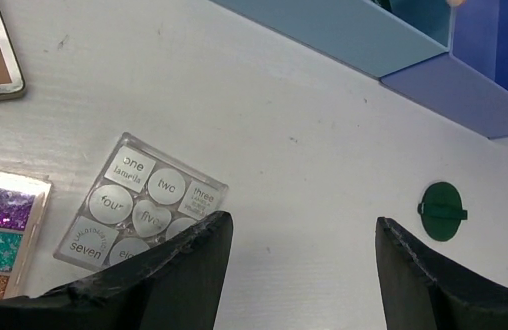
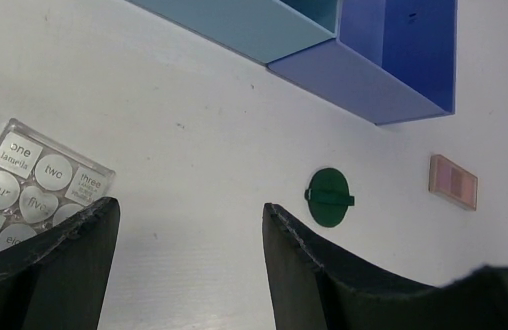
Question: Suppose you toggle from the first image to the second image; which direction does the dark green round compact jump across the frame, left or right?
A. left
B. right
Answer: A

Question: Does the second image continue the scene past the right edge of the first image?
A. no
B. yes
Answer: B

